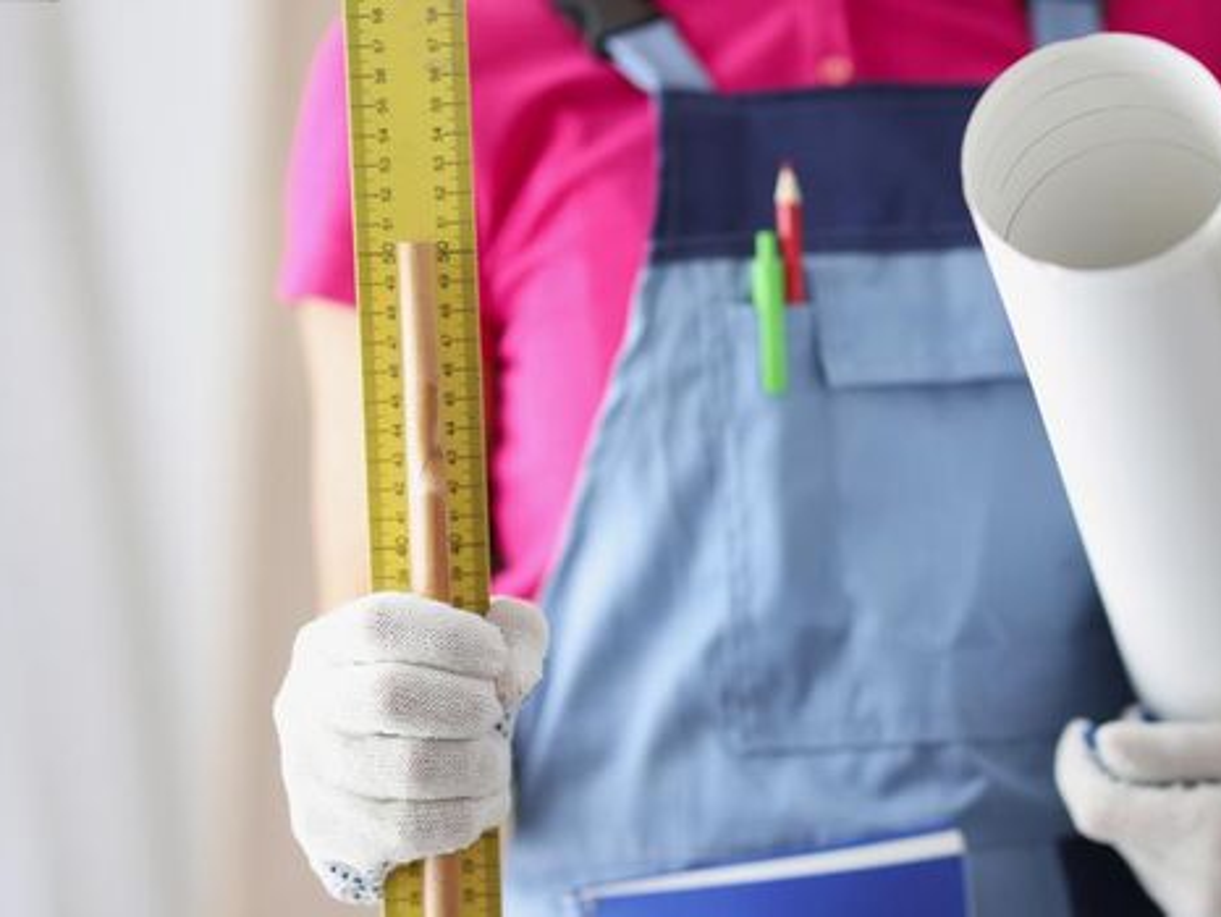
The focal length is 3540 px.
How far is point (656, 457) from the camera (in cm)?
141.4
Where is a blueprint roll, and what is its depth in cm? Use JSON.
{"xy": [1162, 381], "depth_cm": 116.2}
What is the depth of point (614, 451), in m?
1.421
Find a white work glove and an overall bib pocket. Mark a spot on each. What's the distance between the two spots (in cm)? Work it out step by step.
White work glove: pixel (402, 732), depth ≈ 120.5 cm
Overall bib pocket: pixel (894, 522), depth ≈ 139.8 cm
Difference across the image ≈ 20.4 cm
Depth difference = 139.8 − 120.5 = 19.3 cm
Total distance = √(difference across the image² + depth difference²) = √(20.4² + 19.3²) = 28.1 cm
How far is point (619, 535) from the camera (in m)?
1.420
